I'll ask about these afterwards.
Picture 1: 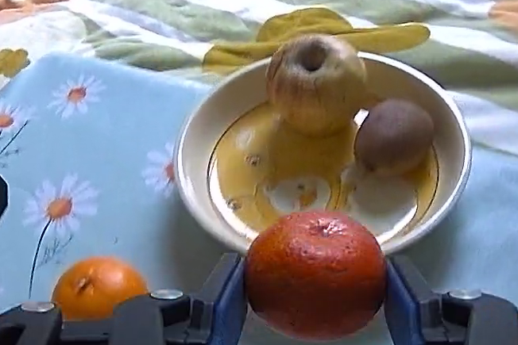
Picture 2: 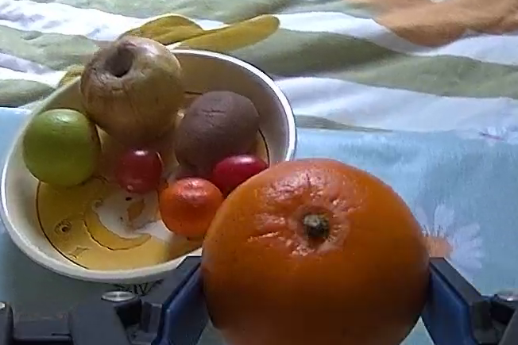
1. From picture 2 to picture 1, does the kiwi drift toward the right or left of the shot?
right
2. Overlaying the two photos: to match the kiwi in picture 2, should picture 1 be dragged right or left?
left
